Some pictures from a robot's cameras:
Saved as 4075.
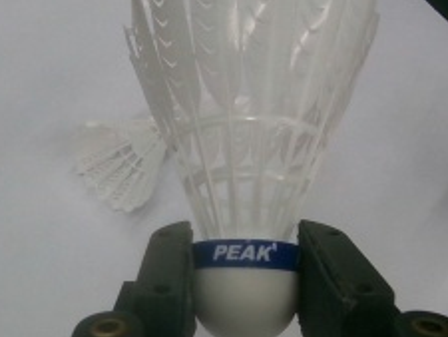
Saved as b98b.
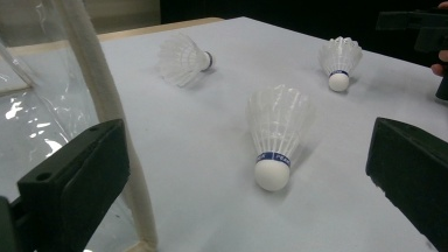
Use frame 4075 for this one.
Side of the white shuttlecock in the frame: left.
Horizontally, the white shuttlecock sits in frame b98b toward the right.
